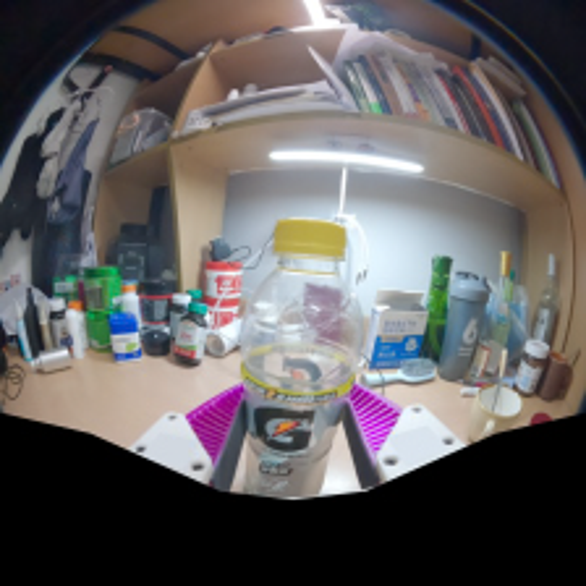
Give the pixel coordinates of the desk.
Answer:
(105, 398)

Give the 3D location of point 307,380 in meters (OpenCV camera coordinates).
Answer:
(0.006, 0.038, 0.093)

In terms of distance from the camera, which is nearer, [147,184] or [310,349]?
[310,349]

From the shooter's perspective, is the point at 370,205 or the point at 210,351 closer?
the point at 210,351

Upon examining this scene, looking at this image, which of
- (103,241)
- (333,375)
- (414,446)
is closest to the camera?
(414,446)

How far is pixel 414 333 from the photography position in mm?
437

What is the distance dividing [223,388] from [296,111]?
47.8cm

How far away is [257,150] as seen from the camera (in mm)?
446

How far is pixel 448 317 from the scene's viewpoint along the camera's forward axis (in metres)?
0.388

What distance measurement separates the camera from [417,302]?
1.476 ft

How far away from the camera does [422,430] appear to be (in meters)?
0.070

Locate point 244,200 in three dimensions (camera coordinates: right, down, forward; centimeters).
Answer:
(-17.5, -32.1, 74.5)

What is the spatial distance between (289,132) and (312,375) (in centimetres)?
42.5

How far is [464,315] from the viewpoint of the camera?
1.143 ft

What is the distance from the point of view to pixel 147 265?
1.810 ft

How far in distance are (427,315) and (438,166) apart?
343 millimetres

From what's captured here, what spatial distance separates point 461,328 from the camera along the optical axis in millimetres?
353

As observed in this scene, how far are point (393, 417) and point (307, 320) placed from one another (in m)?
0.063
